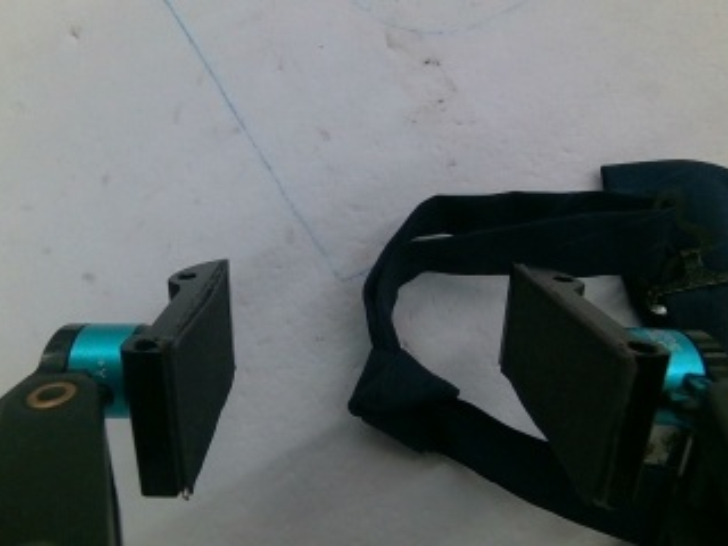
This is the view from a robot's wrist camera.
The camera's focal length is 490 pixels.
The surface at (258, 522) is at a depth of 0.116 metres.
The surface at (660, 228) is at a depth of 0.114 metres.
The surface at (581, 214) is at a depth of 0.115 metres.
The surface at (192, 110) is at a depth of 0.148 metres.
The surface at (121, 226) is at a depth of 0.136 metres.
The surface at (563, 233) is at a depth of 0.116 metres.
